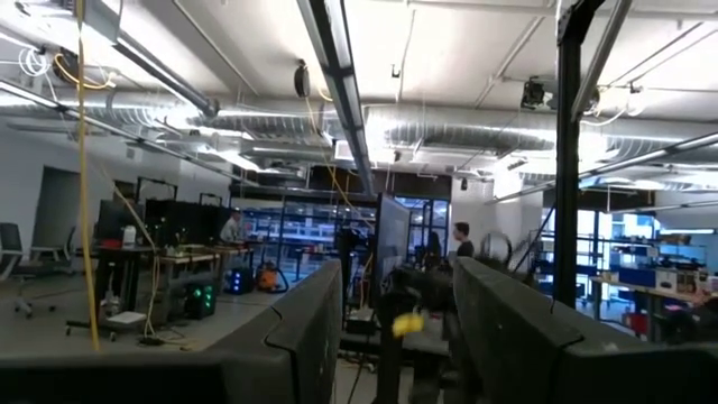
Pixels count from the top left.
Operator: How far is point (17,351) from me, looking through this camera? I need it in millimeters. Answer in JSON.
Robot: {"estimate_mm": 3152}
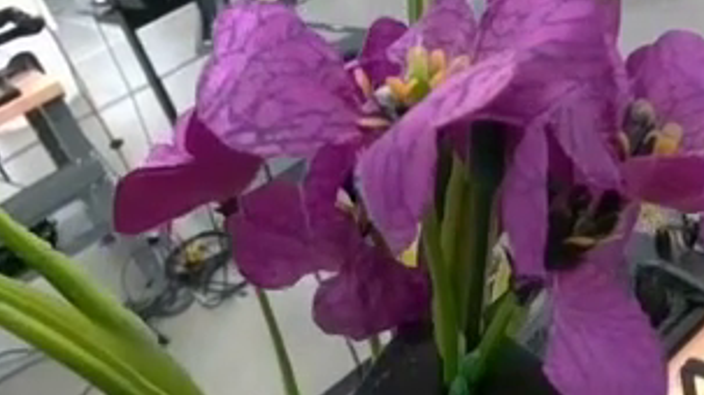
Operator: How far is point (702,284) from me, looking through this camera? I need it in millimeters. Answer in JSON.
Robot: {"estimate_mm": 673}
